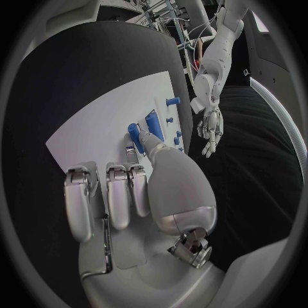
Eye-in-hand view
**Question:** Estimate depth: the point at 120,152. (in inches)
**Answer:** 6.3 in, roughly.

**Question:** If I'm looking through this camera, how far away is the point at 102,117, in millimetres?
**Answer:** That's 128 mm.

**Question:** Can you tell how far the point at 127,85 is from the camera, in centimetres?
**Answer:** 16.1 cm, roughly.

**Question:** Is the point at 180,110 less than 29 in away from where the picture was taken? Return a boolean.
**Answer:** true

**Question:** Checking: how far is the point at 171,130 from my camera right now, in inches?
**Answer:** Approximately 12.7 in.

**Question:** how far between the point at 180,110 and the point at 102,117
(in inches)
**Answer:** Close to 16.2 in.

